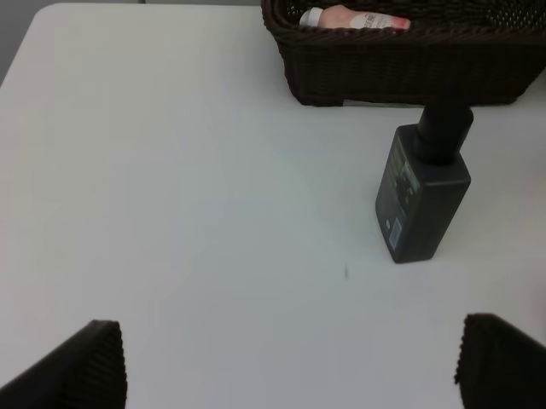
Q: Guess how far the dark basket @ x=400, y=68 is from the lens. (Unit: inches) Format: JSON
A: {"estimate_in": 19.5}
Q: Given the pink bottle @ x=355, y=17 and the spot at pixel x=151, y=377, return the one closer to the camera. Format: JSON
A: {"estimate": "spot at pixel x=151, y=377"}
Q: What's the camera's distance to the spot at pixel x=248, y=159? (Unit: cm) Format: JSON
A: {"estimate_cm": 51.0}
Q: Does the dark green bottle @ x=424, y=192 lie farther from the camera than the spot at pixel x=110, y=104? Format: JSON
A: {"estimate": false}
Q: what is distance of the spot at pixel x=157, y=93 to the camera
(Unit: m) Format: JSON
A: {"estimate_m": 0.573}
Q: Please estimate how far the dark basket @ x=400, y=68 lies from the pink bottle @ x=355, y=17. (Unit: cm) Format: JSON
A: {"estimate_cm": 9.3}
